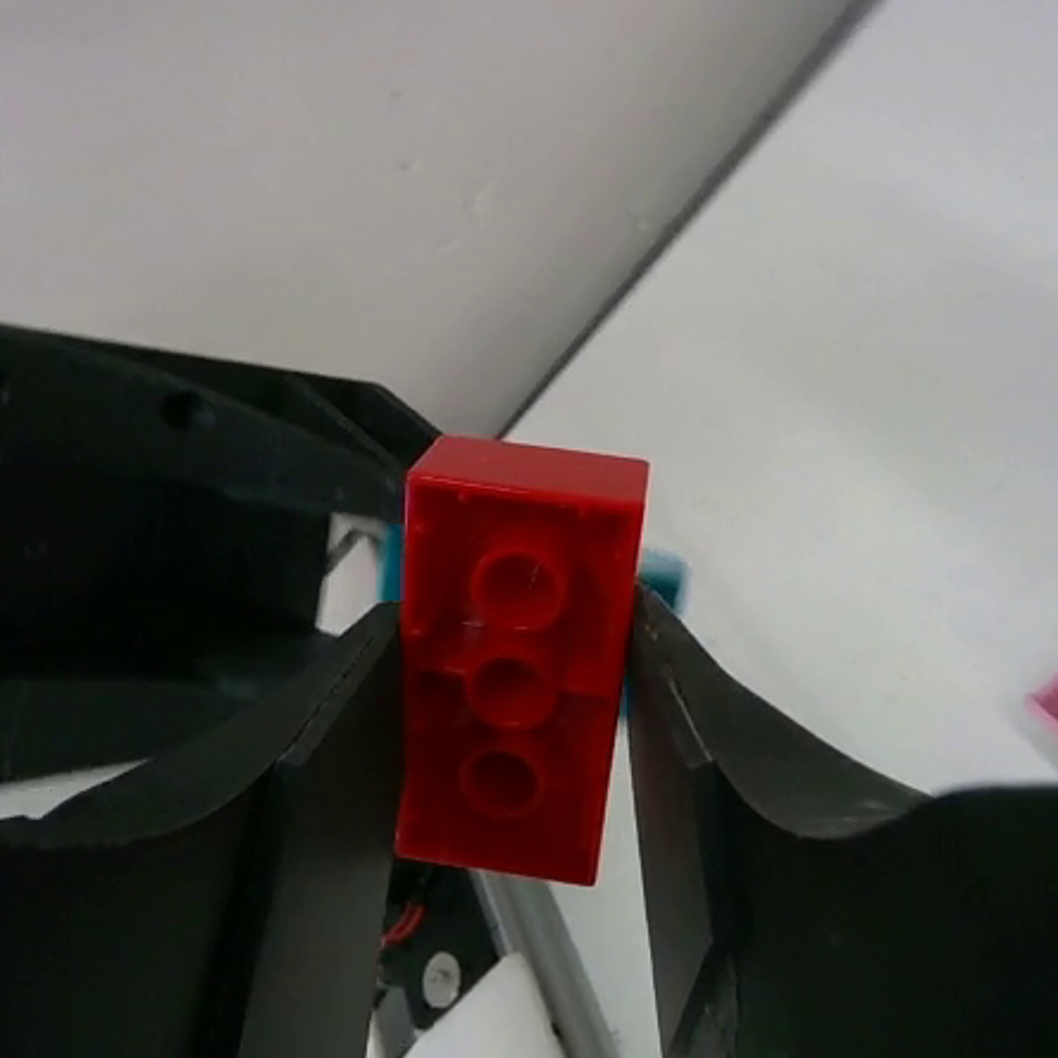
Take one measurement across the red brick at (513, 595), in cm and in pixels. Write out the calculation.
Real size ≈ 6.4 cm
Edges: (482, 869), (531, 445)
Apparent size = sqrt((531 - 482)^2 + (869 - 445)^2) = 427 px
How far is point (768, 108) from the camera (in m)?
0.71
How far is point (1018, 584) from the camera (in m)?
0.42
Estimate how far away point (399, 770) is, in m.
0.13
